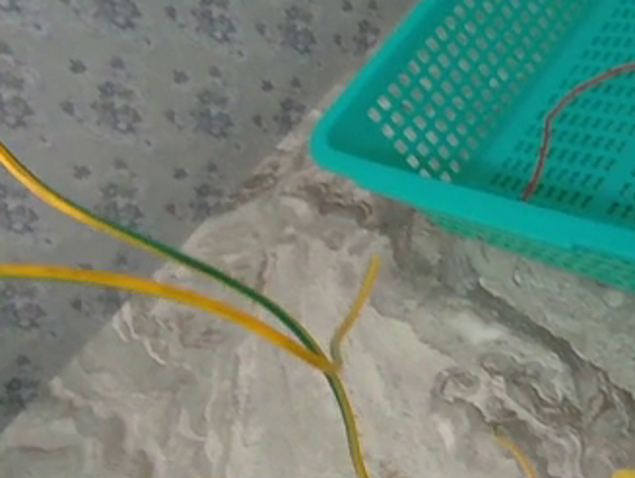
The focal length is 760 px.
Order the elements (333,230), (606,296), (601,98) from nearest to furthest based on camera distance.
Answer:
1. (606,296)
2. (601,98)
3. (333,230)

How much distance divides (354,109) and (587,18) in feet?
0.707

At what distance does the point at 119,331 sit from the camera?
0.622m

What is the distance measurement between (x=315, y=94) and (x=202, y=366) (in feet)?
1.079

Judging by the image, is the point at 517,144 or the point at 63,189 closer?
the point at 517,144

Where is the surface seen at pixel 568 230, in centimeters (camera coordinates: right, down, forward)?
(10.4, -0.4, 30.4)

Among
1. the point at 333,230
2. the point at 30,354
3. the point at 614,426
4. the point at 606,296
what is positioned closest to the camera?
the point at 614,426

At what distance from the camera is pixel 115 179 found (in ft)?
2.216

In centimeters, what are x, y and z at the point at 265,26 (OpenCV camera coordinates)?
(-4.7, -19.6, 70.5)

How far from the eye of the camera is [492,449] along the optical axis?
0.379 metres

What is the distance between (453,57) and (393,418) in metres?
0.232

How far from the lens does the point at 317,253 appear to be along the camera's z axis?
0.550 metres

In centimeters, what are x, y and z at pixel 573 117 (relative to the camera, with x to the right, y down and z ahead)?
(17.1, -8.1, 48.8)

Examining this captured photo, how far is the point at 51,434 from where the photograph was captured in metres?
0.586

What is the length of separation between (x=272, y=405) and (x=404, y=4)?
0.476 m

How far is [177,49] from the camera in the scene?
26.29 inches

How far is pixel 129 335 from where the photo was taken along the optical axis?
611 mm

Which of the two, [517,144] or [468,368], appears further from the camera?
[517,144]

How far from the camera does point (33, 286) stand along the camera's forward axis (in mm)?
667

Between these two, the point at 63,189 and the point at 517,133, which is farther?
the point at 63,189

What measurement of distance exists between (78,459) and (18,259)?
18.7cm

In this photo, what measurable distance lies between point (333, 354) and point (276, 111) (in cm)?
32.9

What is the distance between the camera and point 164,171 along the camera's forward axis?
698 mm
